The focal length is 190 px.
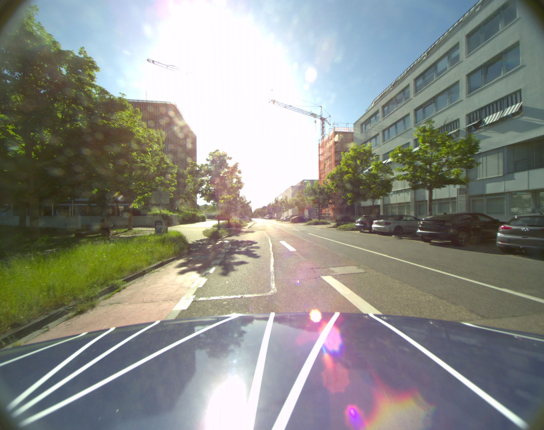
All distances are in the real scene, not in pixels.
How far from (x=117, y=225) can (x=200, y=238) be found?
53.1ft

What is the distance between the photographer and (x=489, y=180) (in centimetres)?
1555

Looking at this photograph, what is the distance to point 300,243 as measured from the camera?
10.9 metres

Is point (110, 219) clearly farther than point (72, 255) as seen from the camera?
Yes

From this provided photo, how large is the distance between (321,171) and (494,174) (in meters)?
34.2

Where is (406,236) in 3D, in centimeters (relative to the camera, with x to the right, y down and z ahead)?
(866, 123, 1241)

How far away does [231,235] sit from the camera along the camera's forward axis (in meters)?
15.4

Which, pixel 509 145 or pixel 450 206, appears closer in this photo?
pixel 509 145

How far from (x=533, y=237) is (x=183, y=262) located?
1174 centimetres

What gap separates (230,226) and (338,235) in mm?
14139

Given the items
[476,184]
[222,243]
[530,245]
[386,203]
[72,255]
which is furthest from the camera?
[386,203]

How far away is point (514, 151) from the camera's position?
14.2 metres

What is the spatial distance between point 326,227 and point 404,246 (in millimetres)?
13731

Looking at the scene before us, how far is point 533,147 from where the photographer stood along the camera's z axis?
1368 cm

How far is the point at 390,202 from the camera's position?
2658cm

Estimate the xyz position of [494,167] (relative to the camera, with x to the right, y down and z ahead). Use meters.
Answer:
(17.54, -3.96, 15.11)

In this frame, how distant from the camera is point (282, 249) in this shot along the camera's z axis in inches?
362

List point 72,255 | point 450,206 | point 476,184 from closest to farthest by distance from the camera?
point 72,255 → point 476,184 → point 450,206

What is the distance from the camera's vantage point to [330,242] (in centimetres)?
1089

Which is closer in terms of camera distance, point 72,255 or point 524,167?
point 72,255

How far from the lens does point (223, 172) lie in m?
16.5

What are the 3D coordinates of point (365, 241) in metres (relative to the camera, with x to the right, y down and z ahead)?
(5.37, 1.42, 11.15)

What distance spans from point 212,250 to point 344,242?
23.1 feet
